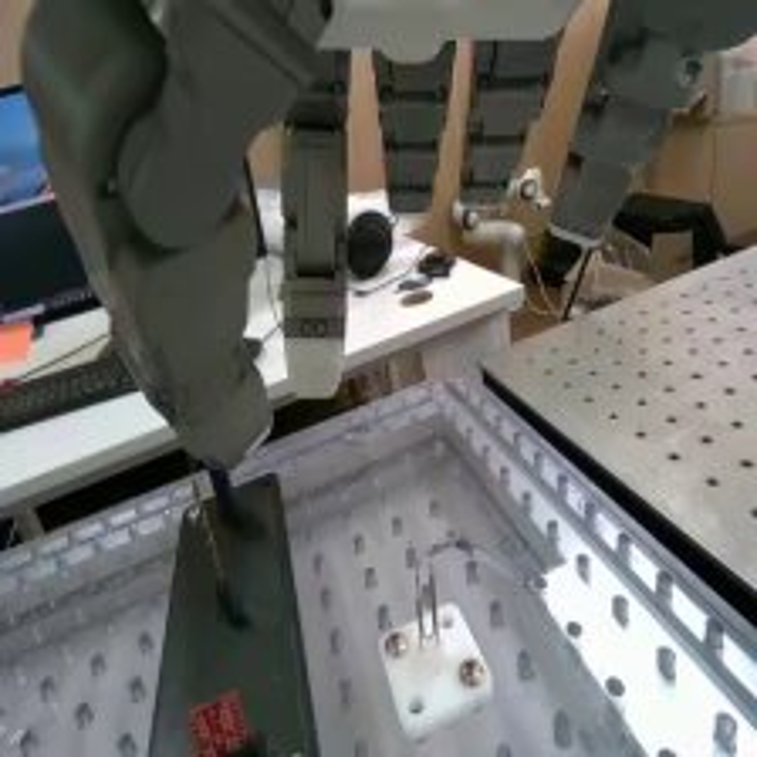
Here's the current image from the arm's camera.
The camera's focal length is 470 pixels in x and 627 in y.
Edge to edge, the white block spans four centimetres.
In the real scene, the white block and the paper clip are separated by three centimetres, point to point.
